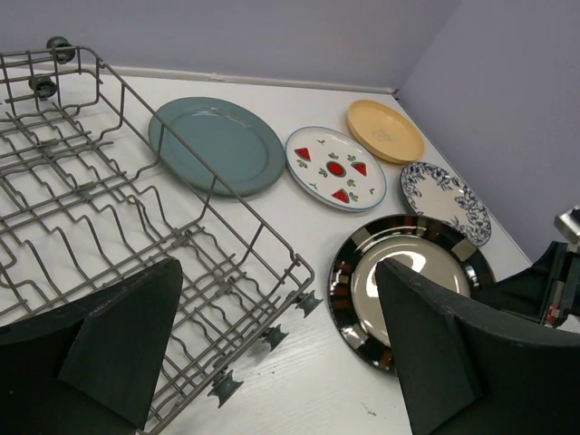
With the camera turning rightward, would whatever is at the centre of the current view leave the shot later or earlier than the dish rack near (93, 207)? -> Later.
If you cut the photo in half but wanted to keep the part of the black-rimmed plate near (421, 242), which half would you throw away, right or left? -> Left.
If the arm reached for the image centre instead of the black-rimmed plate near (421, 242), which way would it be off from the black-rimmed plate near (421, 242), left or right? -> Left.
